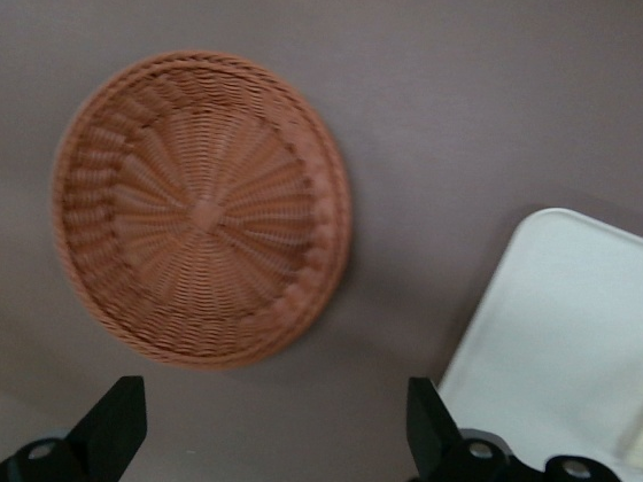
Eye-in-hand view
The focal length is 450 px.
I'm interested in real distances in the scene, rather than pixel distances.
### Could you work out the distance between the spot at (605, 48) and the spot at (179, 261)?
43.6cm

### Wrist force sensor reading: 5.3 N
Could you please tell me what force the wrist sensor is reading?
The wrist force sensor is reading 5.3 N.

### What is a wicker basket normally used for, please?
It is normally used for holding or serving things such as bread or fruit.

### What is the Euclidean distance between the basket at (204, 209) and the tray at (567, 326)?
36.2cm

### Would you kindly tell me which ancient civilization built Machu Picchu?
The Inca

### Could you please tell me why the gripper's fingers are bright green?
They're actually black.

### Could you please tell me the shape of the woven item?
Round

